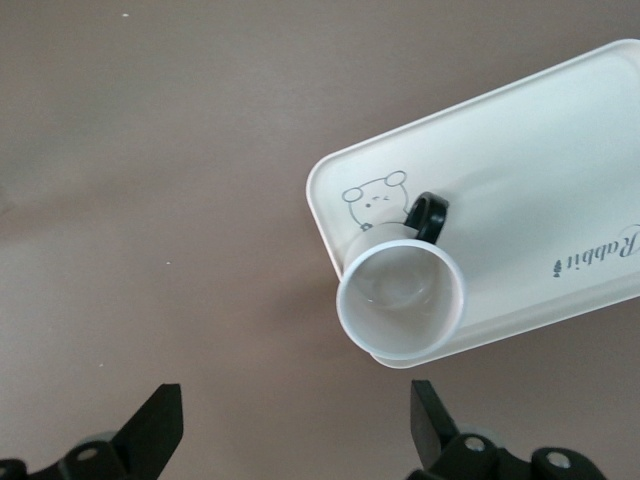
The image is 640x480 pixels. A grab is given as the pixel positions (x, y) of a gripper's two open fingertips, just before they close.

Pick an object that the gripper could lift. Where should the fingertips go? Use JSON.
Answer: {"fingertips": [[425, 286], [473, 305]]}

